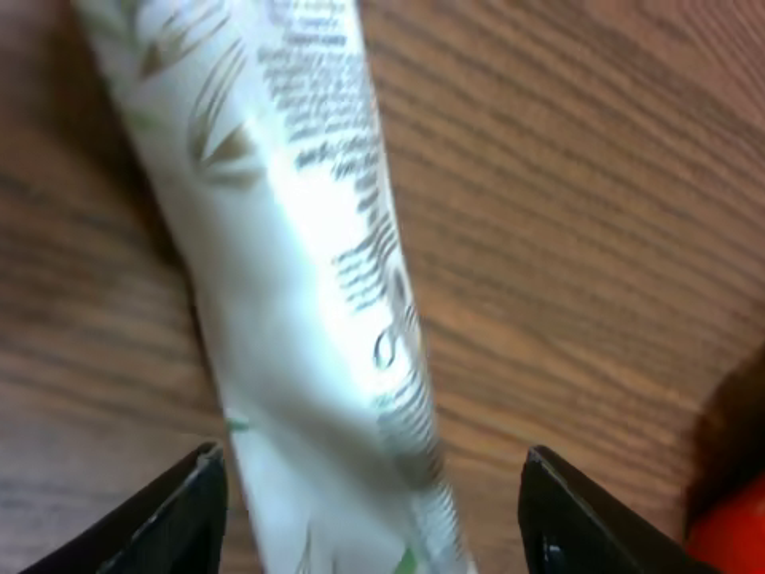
**Question:** How far is the white pouch @ (314, 271) laterally from where the fingertips are?
**Answer:** Left: 1.0 cm

**Question:** In the approach direction, what's the distance between the fingertips and the white pouch @ (314, 271)?
**Answer:** 0.9 cm

**Question:** In the gripper's own coordinates, how far up or down is the white pouch @ (314, 271) from its approach axis?
**Answer:** Up: 3.6 cm

